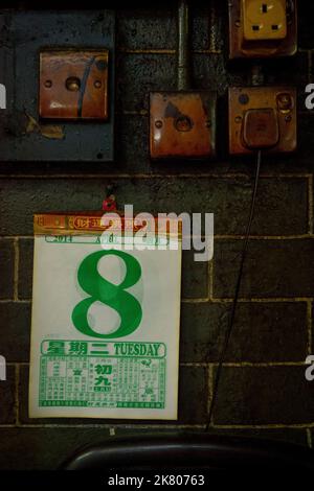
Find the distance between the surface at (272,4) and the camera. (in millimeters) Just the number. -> 811
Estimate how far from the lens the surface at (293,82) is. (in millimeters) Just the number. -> 859
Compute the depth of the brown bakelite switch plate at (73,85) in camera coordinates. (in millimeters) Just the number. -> 824
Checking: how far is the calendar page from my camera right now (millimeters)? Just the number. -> 851
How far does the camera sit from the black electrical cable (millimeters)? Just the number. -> 856
